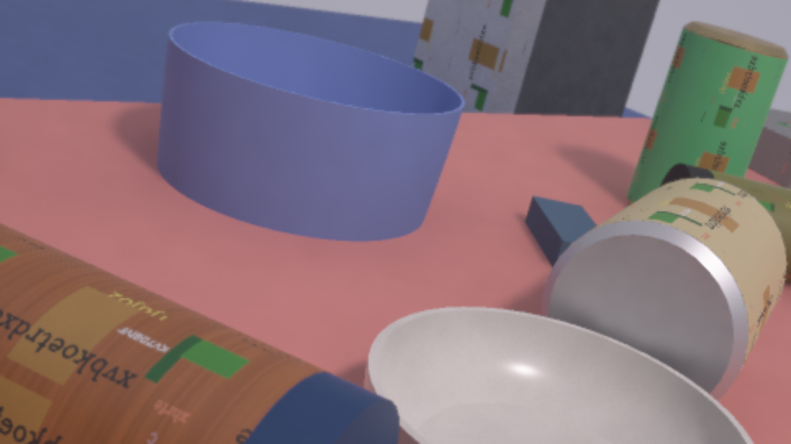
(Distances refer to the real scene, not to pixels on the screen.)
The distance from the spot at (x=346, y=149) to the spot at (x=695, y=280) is 17 centimeters.
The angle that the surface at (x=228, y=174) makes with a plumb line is 5°.
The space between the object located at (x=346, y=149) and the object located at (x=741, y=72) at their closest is 16 centimeters.
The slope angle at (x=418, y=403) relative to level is 34°.
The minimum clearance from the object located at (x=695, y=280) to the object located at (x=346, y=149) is 9 centimeters.
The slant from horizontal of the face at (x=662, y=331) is 90°.
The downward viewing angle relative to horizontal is 19°.
